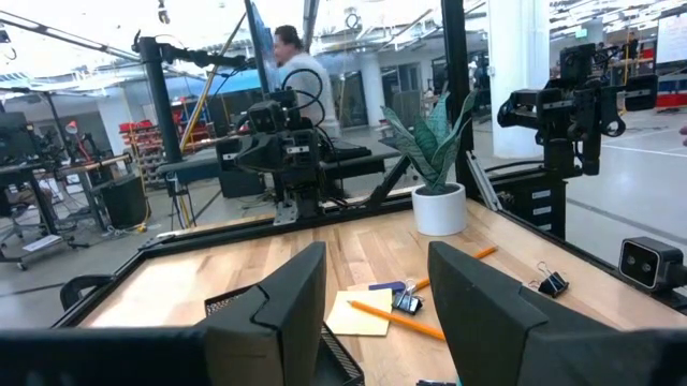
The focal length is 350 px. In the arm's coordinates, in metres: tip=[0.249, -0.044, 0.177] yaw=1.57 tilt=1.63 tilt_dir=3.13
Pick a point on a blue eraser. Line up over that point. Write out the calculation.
Blue eraser: pixel (397, 285)
Where the gripper would land: below the image
Offset right in the image ≈ 0.027 m
Offset up in the image ≈ 0.319 m
Image right, in the arm's axes = (cos(yaw), sin(yaw)) = (cos(1.57), sin(1.57)) = (0.001, 1.000)
Image up, in the arm's axes = (-sin(yaw), cos(yaw)) = (-1.000, 0.001)
Move = offset right × image right + offset up × image up = 0.027 × (0.001, 1.000) + 0.319 × (-1.000, 0.001) = (-0.319, 0.027) m
Goal = tip + move = (0.249, -0.044) + (-0.319, 0.027) = (-0.070, -0.017) m
Length of the move = √((-0.319)² + 0.027²) = 0.320 m
Already lined up (within 0.02 m)? 0.320 ≥ 0.02, so no
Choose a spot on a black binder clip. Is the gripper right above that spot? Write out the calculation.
Black binder clip: pixel (554, 285)
Where the gripper would land: below the image
Offset right in the image ≈ 0.202 m
Offset up in the image ≈ 0.256 m
Image right, in the arm's axes = (cos(yaw), sin(yaw)) = (cos(1.57), sin(1.57)) = (0.001, 1.000)
Image up, in the arm's axes = (-sin(yaw), cos(yaw)) = (-1.000, 0.001)
Move = offset right × image right + offset up × image up = 0.202 × (0.001, 1.000) + 0.256 × (-1.000, 0.001) = (-0.256, 0.202) m
Goal = tip + move = (0.249, -0.044) + (-0.256, 0.202) = (-0.007, 0.158) m
Length of the move = √((-0.256)² + 0.202²) = 0.326 m
Lined up (within 0.02 m)? 0.326 ≥ 0.02, so no
